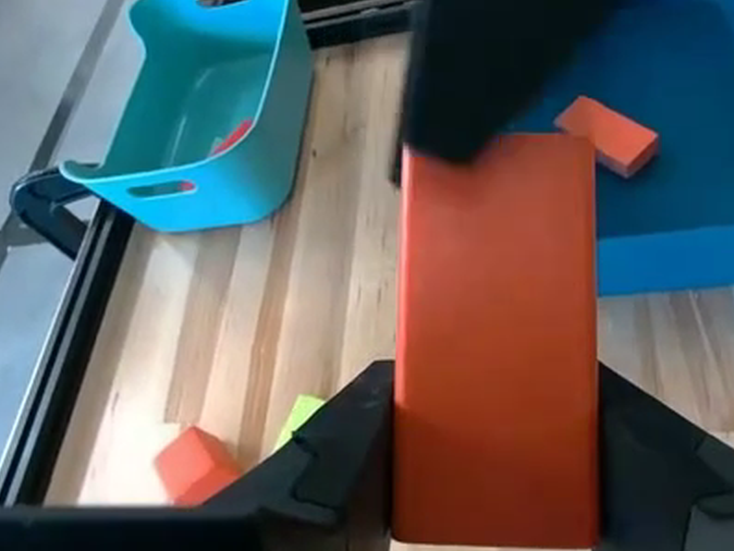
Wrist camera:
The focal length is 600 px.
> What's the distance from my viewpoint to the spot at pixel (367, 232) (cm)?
Approx. 40.0 centimetres.
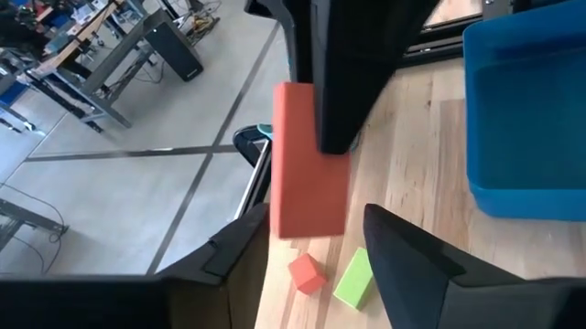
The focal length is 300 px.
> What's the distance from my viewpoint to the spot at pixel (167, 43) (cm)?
Approx. 286.5 centimetres.
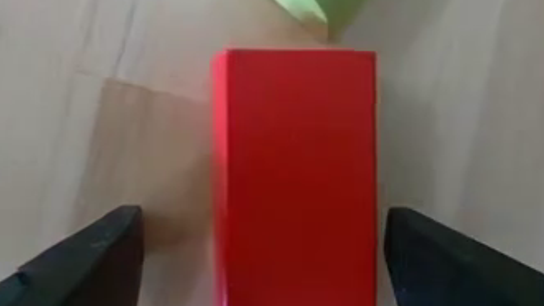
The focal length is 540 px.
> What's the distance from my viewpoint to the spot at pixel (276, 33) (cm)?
Approx. 11.1 centimetres.
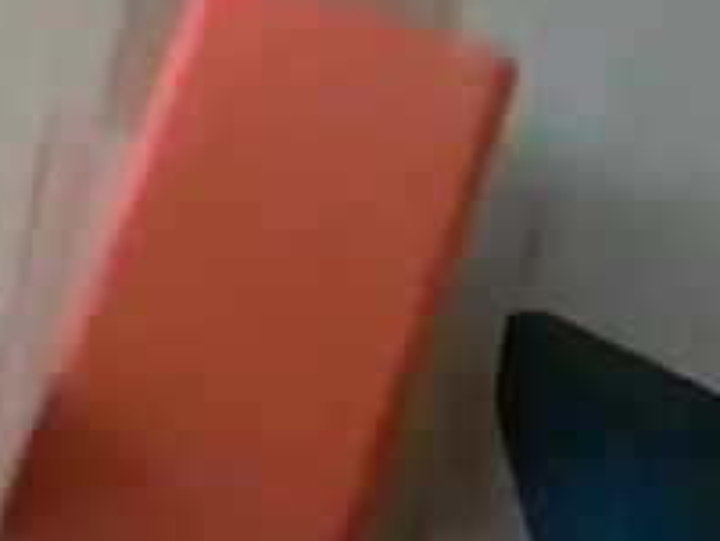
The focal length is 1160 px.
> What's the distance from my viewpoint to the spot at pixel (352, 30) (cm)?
Approx. 9.6 centimetres.
